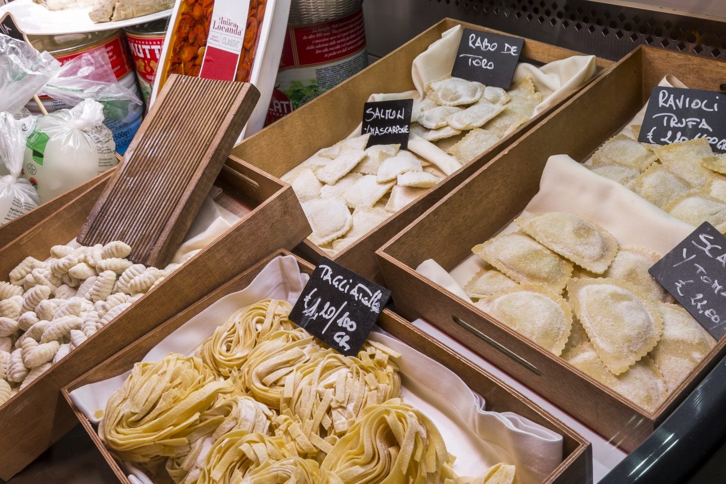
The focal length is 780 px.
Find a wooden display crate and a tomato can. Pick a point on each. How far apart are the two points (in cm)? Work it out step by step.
Wooden display crate: pixel (348, 115), depth ≈ 90.2 cm
Tomato can: pixel (118, 67), depth ≈ 90.9 cm
Difference across the image ≈ 27.6 cm
Depth difference = 90.9 − 90.2 = 0.7 cm
Total distance = √(difference across the image² + depth difference²) = √(27.6² + 0.7²) = 27.6 cm
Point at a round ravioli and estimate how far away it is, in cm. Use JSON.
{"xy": [526, 260], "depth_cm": 68.5}
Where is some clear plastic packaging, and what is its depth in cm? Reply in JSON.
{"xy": [94, 86], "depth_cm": 86.6}
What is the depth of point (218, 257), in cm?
66.6
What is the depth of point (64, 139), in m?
0.790
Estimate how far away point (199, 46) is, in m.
0.865
